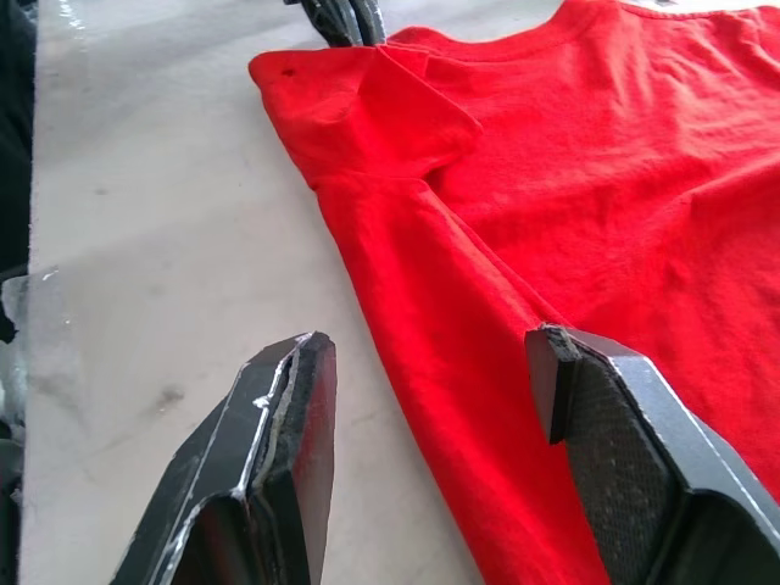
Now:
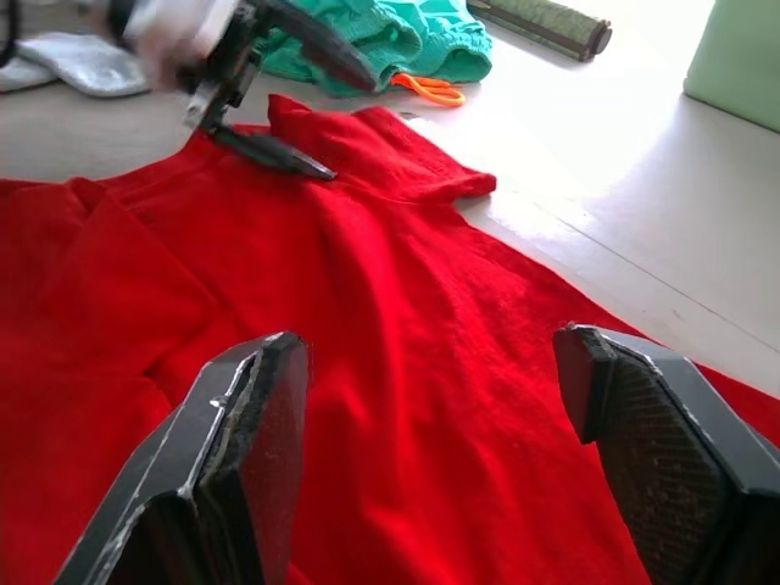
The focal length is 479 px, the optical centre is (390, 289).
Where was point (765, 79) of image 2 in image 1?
out of view
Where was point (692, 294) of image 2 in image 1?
out of view
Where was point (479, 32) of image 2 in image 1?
out of view
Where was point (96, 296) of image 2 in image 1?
[341, 138]
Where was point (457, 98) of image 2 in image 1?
out of view
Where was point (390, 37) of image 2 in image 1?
out of view
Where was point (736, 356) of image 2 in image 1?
out of view
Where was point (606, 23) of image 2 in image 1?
out of view
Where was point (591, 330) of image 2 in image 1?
on the gripper
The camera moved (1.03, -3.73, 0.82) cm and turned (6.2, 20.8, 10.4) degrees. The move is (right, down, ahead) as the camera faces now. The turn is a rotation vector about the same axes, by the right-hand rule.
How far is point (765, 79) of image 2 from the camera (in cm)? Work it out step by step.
Match in image 1: out of view, so can't triangulate
Depth by eye ≈ 39.3 cm
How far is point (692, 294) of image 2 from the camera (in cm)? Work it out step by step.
Match in image 1: out of view, so can't triangulate
Depth by eye ≈ 24.1 cm
